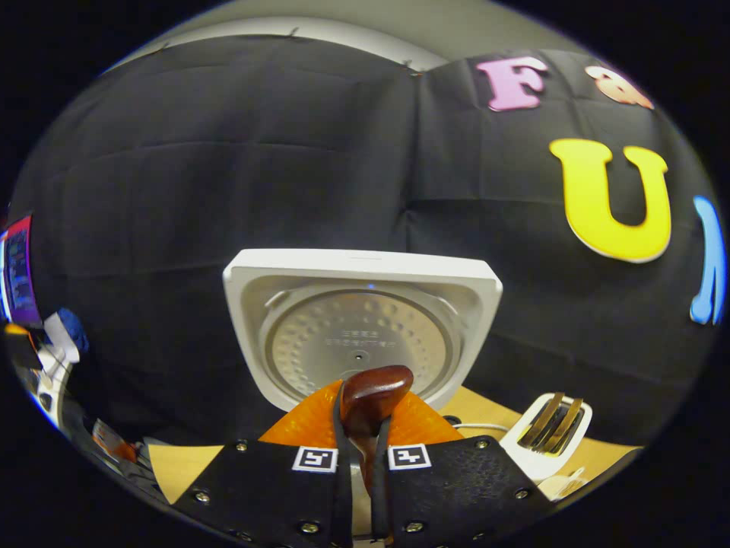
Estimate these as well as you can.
Verify: the point at (331,453) has smaller depth from the camera than the handle at (371,392). Return a boolean.
True
How far is the point at (328,230) away from the point at (339,202)?
11.0cm.
40cm: is the point at (339,202) farther than that from the camera? Return a boolean.
True
What's the camera depth reading for the point at (553,239)?
44.4cm.
In three-dimensional space, how far apart are the handle at (371,392) and the point at (384,461)?
3.4cm.
